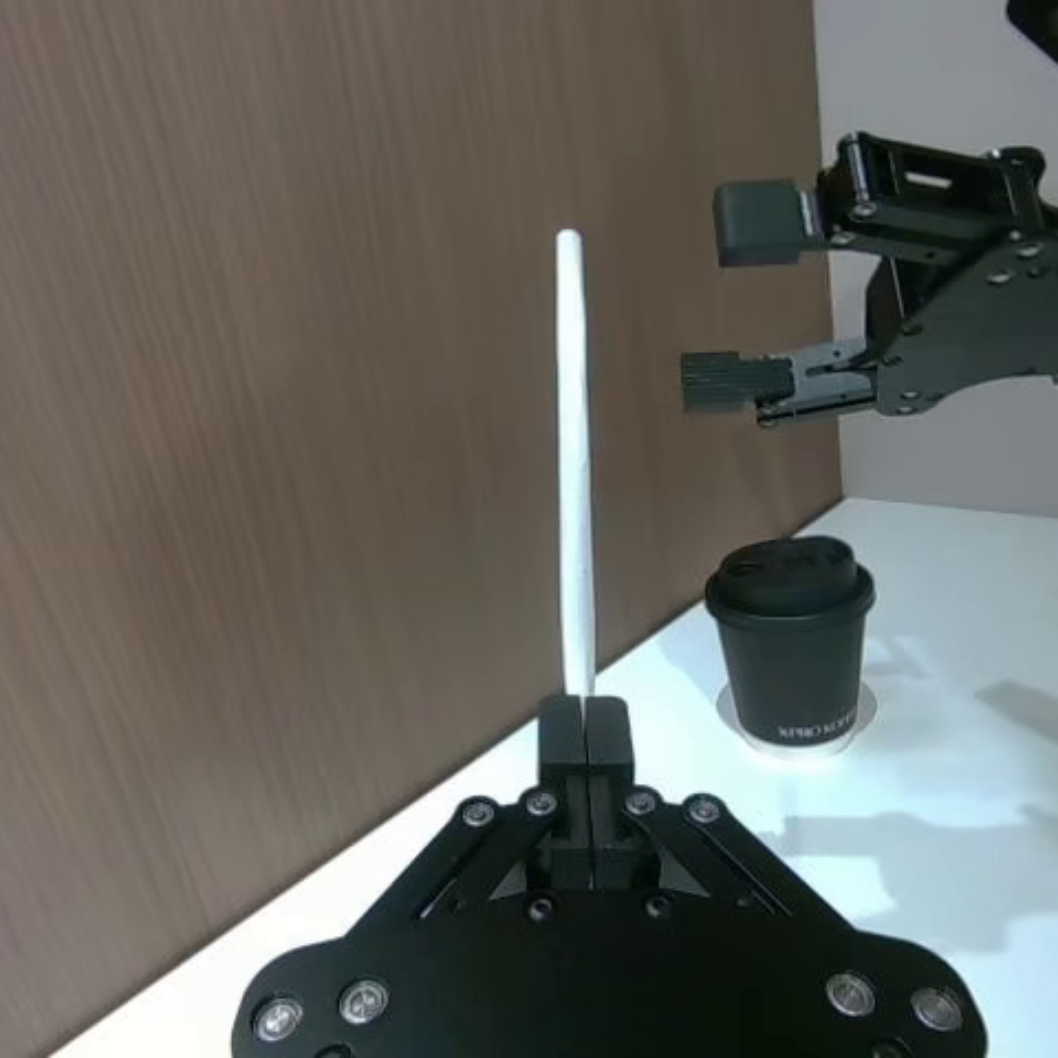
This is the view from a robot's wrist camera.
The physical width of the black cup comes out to 7.3cm.
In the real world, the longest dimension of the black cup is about 11.3cm.
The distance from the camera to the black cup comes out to 43.3cm.
